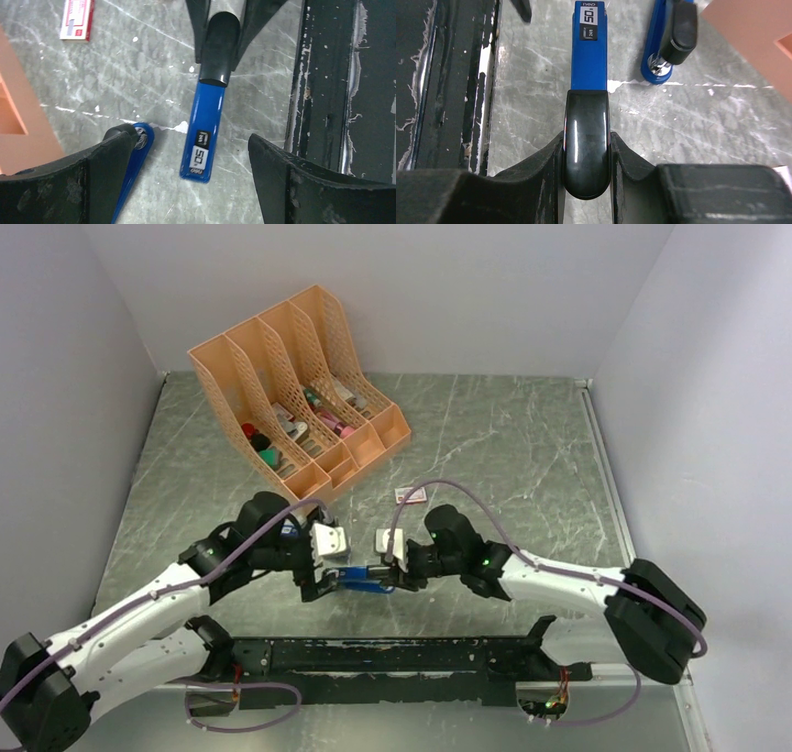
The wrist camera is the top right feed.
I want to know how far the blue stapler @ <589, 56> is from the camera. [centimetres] about 13.8 cm
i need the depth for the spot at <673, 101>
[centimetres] about 24.0 cm
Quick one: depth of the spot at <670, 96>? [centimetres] about 24.1 cm
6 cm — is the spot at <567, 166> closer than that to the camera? no
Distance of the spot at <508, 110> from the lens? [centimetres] about 21.7 cm
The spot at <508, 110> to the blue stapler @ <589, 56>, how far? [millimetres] about 125 mm
